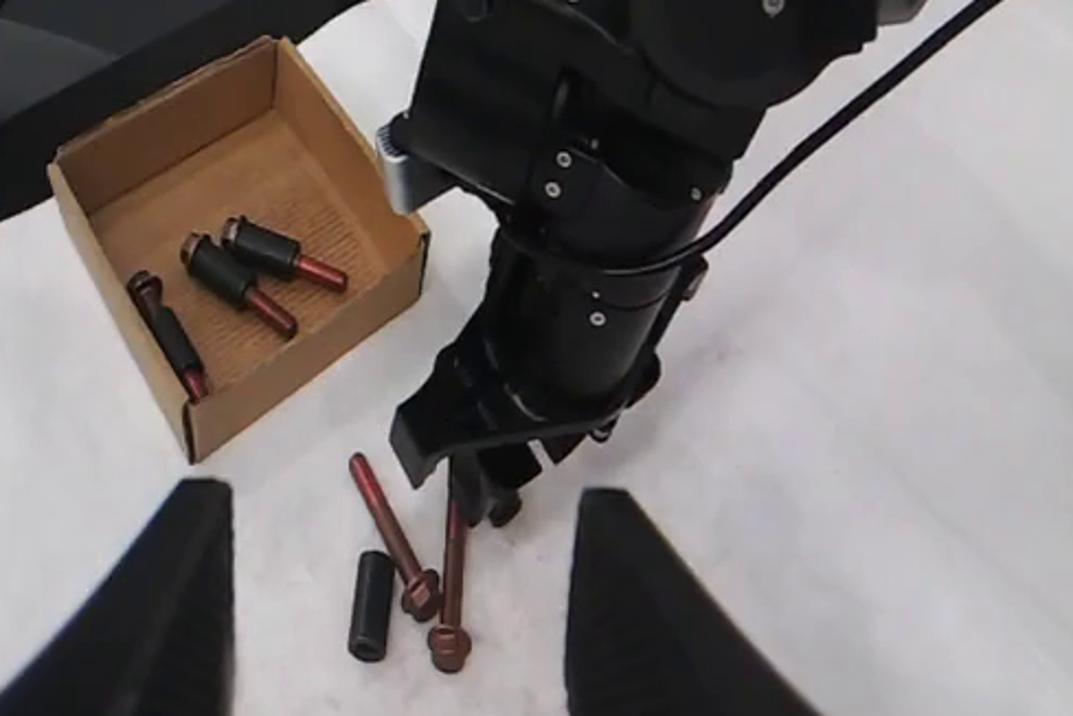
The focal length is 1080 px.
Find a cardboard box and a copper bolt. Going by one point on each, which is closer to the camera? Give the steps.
Cardboard box: at (249, 137), depth ≈ 60.9 cm
Copper bolt: at (420, 580), depth ≈ 44.3 cm
Depths: 44.3 < 60.9
Closer to the camera: copper bolt
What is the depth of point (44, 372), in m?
0.515
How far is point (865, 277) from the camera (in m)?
0.559
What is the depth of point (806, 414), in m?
0.509
